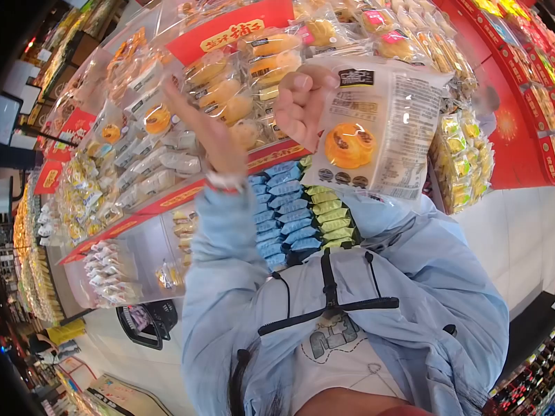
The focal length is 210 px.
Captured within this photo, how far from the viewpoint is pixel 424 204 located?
281 millimetres

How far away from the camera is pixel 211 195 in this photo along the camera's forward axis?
28.7 centimetres

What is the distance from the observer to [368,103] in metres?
0.120

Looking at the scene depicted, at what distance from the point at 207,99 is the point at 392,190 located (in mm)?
443

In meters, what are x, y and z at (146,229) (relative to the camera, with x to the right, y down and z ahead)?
(-0.567, 0.084, 0.794)

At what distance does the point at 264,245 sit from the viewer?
0.583 metres

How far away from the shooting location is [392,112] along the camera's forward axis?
0.117 meters

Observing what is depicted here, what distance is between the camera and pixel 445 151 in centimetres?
43.0

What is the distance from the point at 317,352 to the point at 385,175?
17.8 centimetres

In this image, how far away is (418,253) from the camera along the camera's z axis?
204 mm

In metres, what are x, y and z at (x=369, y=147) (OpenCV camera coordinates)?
(0.063, -0.043, 0.136)

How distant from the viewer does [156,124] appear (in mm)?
384

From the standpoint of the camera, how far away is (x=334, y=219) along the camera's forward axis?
0.540 m

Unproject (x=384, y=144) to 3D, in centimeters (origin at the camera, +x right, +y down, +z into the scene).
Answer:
(7.3, -4.5, 13.1)
